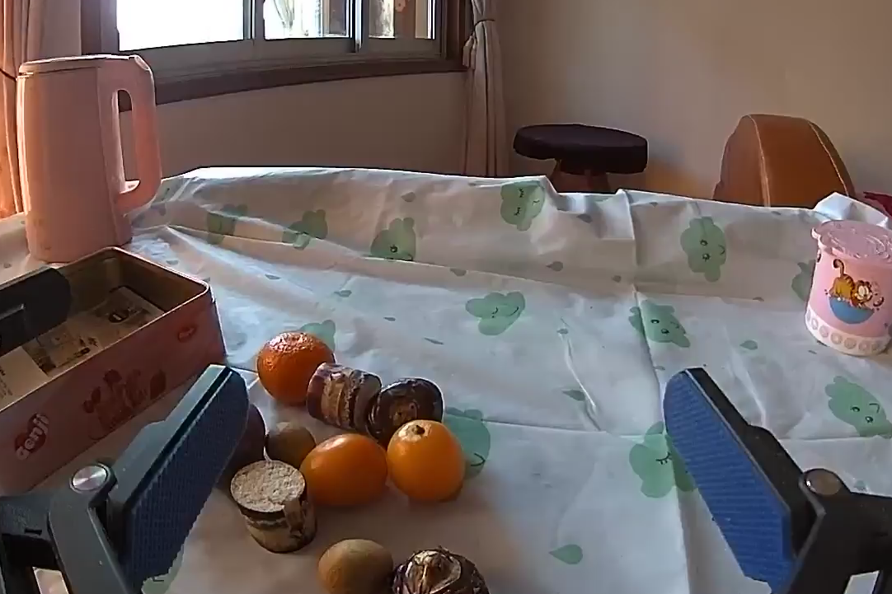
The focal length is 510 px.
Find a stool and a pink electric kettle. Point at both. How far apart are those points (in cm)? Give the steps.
Stool: pixel (587, 153), depth: about 203.0 cm
Pink electric kettle: pixel (78, 194), depth: about 43.1 cm
Offset in the image plane: about 98.9 cm
Depth offset = 203.0 - 43.1 = 159.9 cm
Total distance = sqrt(offset in the image plane^2 + depth offset^2) = sqrt(98.9^2 + 159.9^2) = 188.0 cm
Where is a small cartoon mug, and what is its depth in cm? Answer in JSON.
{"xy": [866, 268], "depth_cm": 27.9}
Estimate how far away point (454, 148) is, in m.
2.504
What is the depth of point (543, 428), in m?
0.258
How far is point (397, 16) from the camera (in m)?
2.131
